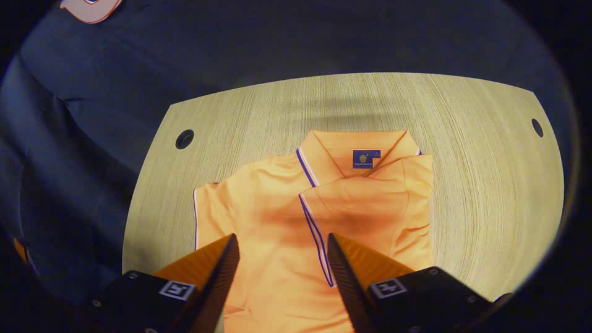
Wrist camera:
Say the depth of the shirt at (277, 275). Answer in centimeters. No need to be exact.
The shirt at (277, 275) sits about 23 cm away.
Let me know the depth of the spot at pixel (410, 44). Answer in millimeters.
I'd estimate 249 mm.
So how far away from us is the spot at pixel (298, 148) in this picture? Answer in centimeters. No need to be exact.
The camera is 31 cm from the spot at pixel (298, 148).
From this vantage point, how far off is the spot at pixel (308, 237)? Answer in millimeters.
That's 248 mm.
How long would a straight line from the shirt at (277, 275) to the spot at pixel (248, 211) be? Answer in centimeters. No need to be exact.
That's roughly 12 cm.
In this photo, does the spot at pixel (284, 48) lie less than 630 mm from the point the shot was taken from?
yes
